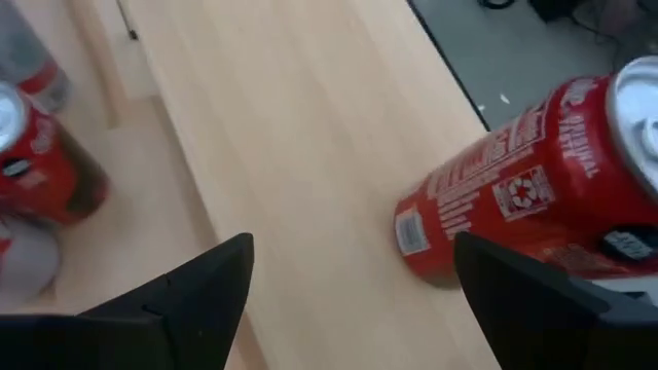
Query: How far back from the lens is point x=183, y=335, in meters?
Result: Roughly 0.065 m.
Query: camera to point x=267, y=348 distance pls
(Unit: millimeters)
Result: Roughly 155 mm.
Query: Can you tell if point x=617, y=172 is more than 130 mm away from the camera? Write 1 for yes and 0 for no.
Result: 0
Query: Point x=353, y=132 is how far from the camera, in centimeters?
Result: Roughly 20.9 cm.
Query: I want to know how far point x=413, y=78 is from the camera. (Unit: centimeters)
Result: Roughly 23.6 cm.
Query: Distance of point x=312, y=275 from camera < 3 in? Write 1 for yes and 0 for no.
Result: 0
